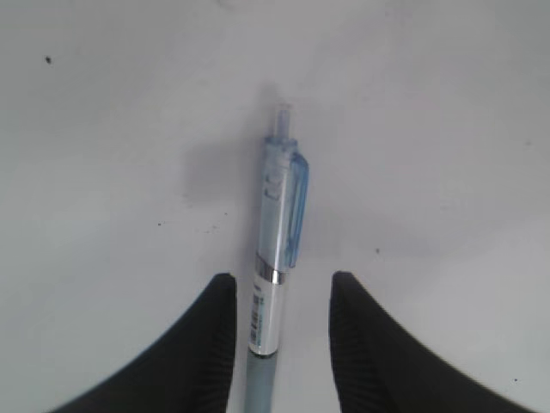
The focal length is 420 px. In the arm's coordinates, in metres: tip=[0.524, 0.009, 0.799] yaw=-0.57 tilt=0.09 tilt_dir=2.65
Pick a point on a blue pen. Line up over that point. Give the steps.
Blue pen: pixel (277, 249)
Where the gripper would land: (289, 252)
Offset right in the image ≈ -0.004 m
Offset up in the image ≈ 0.001 m
Image right, in the arm's axes = (cos(yaw), sin(yaw)) = (cos(-0.57), sin(-0.57)) = (0.842, -0.540)
Image up, in the arm's axes = (-sin(yaw), cos(yaw)) = (0.540, 0.842)
Move = offset right * image right + offset up * image up = -0.004 * (0.842, -0.540) + 0.001 * (0.540, 0.842) = (-0.003, 0.003) m
Goal = tip + move = (0.524, 0.009) + (-0.003, 0.003) = (0.521, 0.012) m
Length of the move = sqrt((-0.003)^2 + 0.003^2) = 0.004 m
Lined up already (within 0.02 m)? 0.004 < 0.02, so yes
